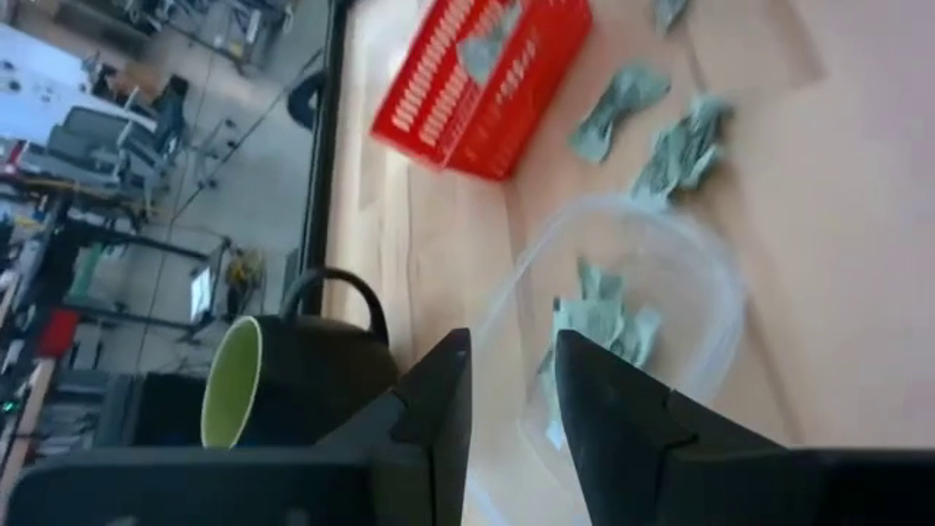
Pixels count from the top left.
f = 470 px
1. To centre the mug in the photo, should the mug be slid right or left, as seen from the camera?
right
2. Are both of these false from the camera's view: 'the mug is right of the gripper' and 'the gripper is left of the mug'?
yes
